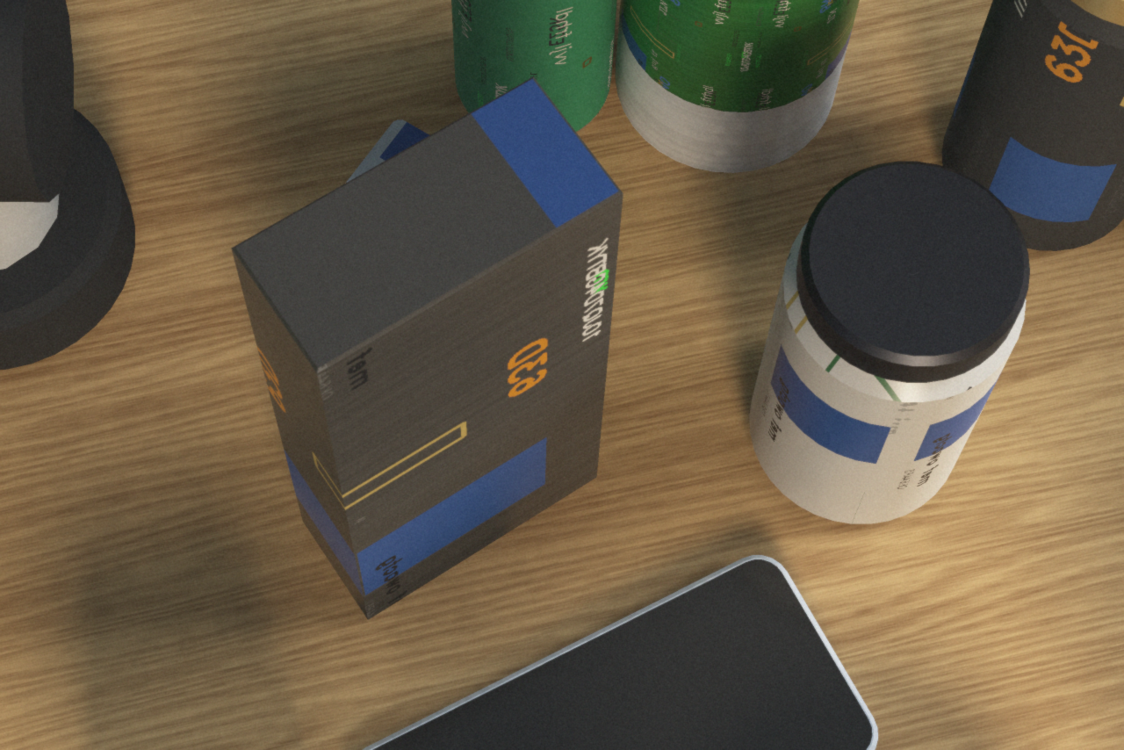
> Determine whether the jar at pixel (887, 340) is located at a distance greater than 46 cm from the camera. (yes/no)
yes
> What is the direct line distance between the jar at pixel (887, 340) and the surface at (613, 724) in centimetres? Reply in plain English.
I'd say 15.3 cm.
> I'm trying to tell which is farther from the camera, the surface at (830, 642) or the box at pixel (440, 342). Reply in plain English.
The surface at (830, 642), by depth.
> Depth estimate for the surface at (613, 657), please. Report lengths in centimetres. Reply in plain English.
66.4 cm.
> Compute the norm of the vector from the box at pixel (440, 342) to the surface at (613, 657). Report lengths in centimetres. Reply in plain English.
They're about 16.9 cm apart.
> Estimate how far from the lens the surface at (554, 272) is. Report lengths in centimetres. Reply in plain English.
53.8 cm, roughly.
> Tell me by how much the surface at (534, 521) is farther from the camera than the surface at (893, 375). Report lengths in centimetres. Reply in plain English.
By about 10.2 cm.
